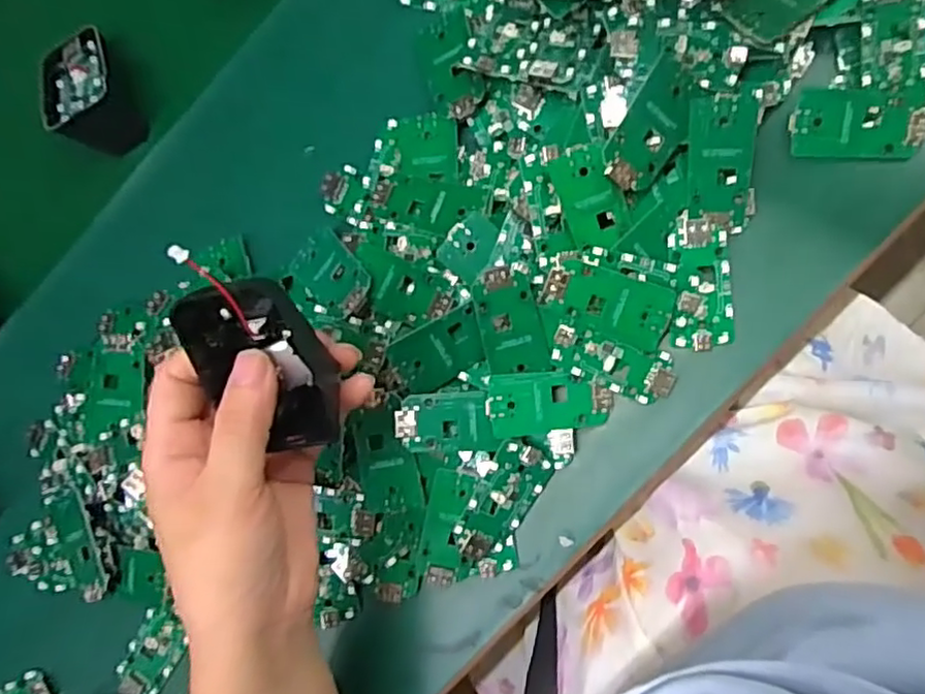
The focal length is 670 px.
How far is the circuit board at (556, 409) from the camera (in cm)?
34.4
